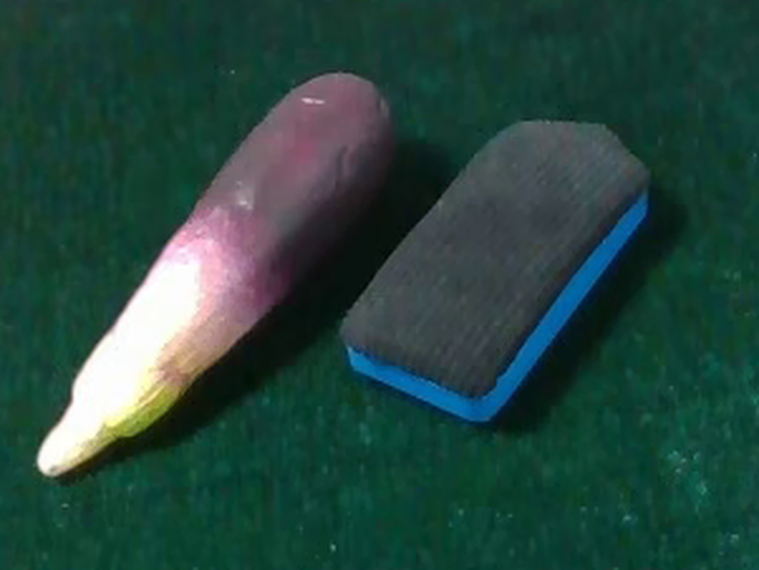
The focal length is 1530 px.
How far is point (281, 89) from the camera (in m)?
0.598
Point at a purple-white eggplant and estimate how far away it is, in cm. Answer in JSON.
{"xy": [308, 170], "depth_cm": 50.7}
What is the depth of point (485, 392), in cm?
46.8
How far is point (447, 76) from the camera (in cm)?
59.5
